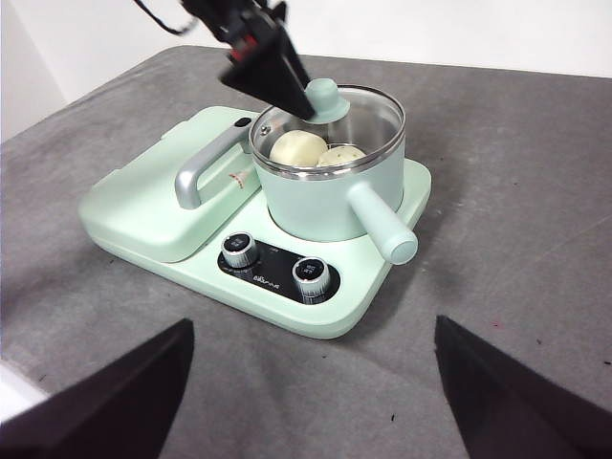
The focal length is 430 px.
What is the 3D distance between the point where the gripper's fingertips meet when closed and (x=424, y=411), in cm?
27.6

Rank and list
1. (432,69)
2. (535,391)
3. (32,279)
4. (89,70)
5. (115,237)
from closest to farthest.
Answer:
(535,391) < (115,237) < (32,279) < (432,69) < (89,70)

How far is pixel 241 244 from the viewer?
16.64 inches

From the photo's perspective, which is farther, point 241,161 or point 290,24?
point 290,24

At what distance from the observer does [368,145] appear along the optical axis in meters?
0.455

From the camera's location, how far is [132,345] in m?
0.446

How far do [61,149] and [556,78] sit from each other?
33.73 inches

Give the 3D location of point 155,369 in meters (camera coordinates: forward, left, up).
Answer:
(0.097, 0.036, -0.032)

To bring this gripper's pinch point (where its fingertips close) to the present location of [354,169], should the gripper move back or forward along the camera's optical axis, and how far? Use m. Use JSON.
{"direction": "forward", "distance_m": 0.257}

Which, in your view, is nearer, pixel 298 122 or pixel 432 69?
pixel 298 122

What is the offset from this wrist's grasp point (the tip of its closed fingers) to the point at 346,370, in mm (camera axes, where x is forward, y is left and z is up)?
(267, -29, -99)

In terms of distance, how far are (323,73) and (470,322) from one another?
61.0 cm

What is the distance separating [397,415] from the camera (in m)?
0.355

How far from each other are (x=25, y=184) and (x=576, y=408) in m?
0.827

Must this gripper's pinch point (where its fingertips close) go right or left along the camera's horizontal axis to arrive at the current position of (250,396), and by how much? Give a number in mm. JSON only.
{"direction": "left", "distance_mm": 58}

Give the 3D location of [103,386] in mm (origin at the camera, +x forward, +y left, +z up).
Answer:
(85, 41, -31)

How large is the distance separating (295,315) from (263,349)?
6.8 cm

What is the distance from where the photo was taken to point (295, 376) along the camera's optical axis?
394 mm

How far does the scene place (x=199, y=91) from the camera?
87.9 cm

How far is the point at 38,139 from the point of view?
823 millimetres

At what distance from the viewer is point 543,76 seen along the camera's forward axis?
0.716 m

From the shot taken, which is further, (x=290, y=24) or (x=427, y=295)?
(x=290, y=24)

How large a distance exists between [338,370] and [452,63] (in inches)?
25.04

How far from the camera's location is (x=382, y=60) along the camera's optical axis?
85.5 centimetres

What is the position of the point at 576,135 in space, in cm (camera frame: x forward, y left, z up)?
(58.9, -35.7, 12.7)

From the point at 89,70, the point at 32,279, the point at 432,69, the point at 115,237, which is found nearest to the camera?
the point at 115,237

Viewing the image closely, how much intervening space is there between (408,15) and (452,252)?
51.5cm
